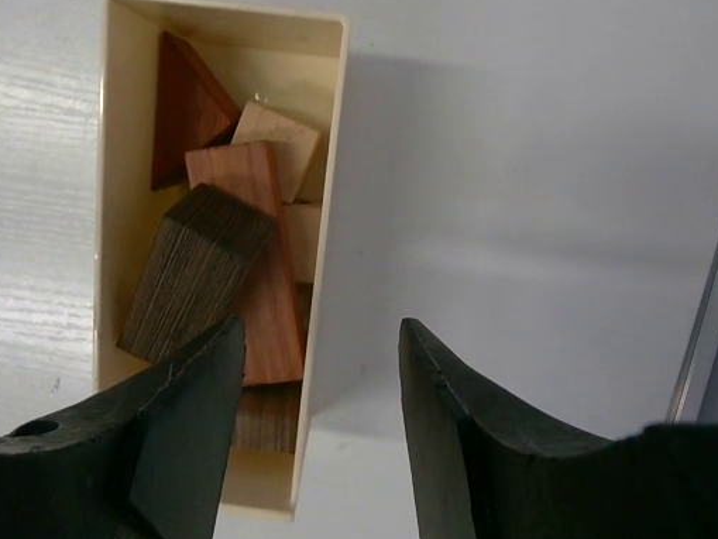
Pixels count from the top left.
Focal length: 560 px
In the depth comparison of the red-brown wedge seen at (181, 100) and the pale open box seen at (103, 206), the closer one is the pale open box.
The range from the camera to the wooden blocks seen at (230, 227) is 178 millimetres.
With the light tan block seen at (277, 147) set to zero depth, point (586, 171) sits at 36 millimetres.
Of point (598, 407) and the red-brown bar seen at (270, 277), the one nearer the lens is the red-brown bar seen at (270, 277).
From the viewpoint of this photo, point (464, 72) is 232 millimetres away.
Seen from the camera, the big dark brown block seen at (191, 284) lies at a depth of 178 millimetres.
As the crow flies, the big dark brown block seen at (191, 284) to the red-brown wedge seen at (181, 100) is 73 millimetres.
